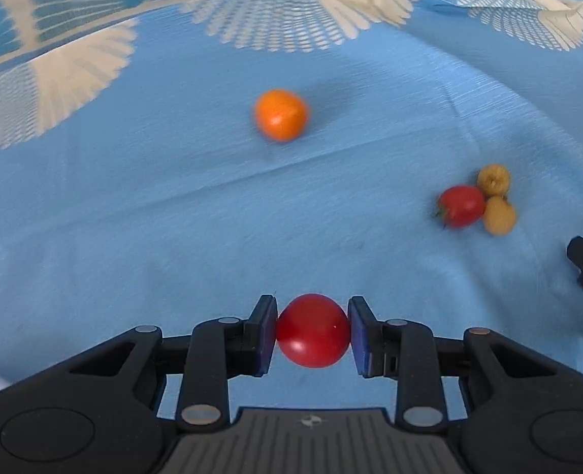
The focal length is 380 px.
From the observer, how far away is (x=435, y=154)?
26.4cm

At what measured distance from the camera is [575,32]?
34.1 cm

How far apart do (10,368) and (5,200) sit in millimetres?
137

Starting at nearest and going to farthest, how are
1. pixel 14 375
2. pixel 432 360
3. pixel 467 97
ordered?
pixel 432 360 → pixel 14 375 → pixel 467 97

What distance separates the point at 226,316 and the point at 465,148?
21.4 cm

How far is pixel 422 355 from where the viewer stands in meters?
0.084

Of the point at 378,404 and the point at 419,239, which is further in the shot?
the point at 419,239

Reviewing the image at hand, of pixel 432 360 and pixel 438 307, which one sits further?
pixel 438 307

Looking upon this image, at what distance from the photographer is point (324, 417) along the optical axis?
0.062 meters

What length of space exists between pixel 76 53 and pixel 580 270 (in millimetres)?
480

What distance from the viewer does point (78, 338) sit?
8.32 inches

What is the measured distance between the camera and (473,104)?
271 millimetres

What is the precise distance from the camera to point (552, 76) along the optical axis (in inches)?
12.13

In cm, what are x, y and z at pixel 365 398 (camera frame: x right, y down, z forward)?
(4.1, 9.3, 20.0)

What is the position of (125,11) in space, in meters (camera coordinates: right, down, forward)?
(-0.174, -0.225, 0.309)

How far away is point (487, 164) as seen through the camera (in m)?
0.261

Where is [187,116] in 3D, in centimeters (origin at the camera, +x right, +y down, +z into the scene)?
(-8.2, -9.2, 27.7)

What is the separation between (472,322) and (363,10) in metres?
0.291

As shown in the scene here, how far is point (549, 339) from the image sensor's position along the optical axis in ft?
0.671

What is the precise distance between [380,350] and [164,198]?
194 mm

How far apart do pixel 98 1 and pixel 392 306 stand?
384 millimetres

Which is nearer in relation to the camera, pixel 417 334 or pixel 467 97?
pixel 417 334

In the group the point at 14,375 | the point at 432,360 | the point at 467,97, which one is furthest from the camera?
the point at 467,97
